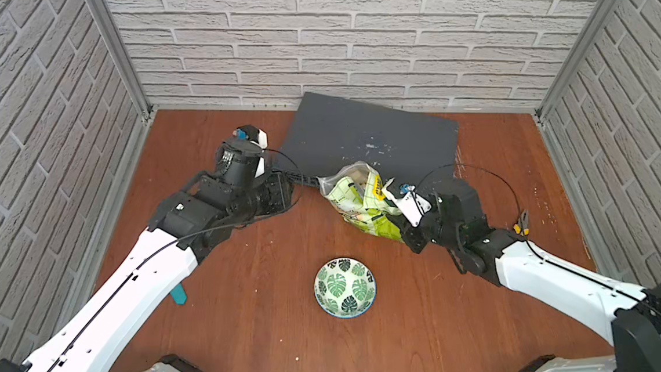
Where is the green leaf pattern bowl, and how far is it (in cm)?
(345, 288), 89.0 cm
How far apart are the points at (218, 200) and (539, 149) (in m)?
0.94
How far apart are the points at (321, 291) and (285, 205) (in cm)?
29.6
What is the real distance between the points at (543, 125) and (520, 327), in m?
0.66
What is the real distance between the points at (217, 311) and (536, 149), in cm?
91.2
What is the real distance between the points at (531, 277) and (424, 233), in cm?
22.0
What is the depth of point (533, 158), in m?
1.12
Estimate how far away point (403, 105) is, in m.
1.27
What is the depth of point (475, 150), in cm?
114.9
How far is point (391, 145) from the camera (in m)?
1.09
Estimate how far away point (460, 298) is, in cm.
88.6
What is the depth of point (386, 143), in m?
1.11
